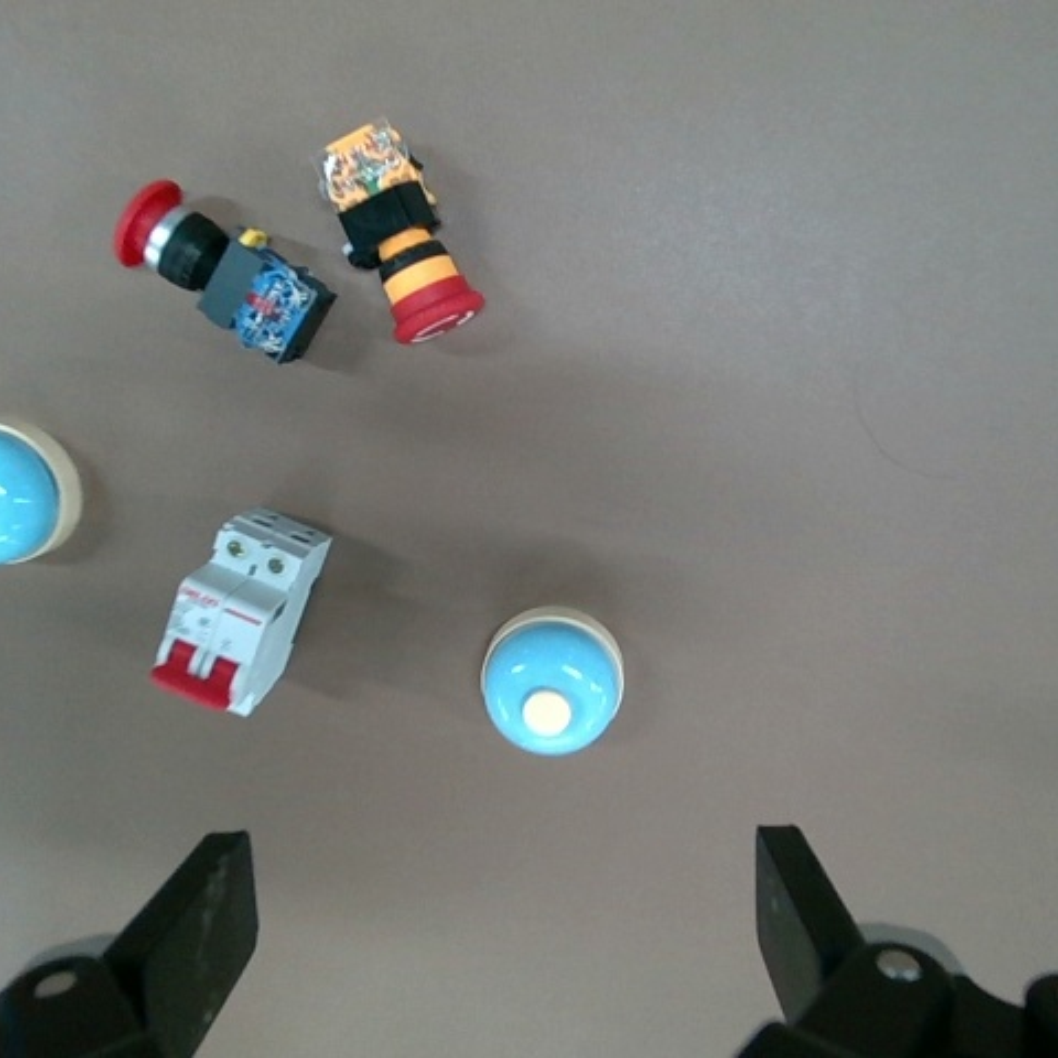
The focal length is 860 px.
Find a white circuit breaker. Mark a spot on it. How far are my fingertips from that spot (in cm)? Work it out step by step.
Where the fingertips would meet: pixel (504, 843), depth ≈ 16.4 cm
White circuit breaker: pixel (225, 651), depth ≈ 32.6 cm
Ahead = object depth - fingertip depth = 32.6 - 16.4 = 16.2 cm
Right of the fingertips ≈ -11.7 cm
Down from the fingertips ≈ -1.4 cm
Distance = sqrt(ahead^2 + right^2 + down^2) = sqrt(16.2^2 + (-11.7)^2 + (-1.4)^2) = 20.0 cm
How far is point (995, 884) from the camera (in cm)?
40.6
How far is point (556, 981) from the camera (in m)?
0.44
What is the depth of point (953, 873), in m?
0.41
